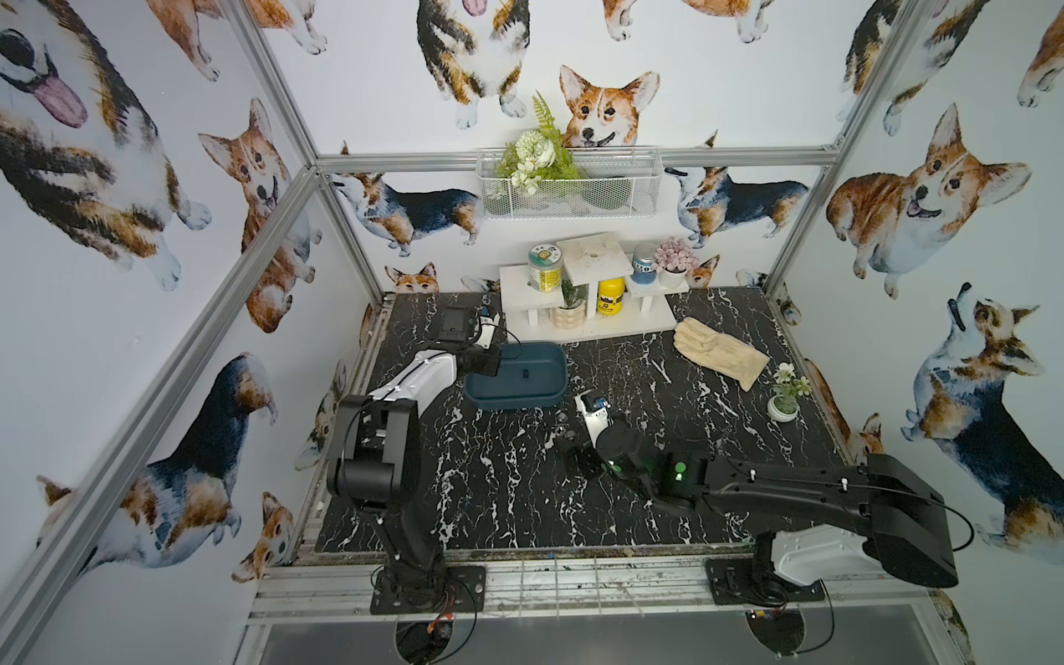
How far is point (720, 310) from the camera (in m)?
1.199
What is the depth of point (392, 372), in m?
1.064
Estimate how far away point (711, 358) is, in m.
1.078
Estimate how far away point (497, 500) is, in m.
0.860
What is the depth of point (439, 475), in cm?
89.2
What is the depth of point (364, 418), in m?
0.533
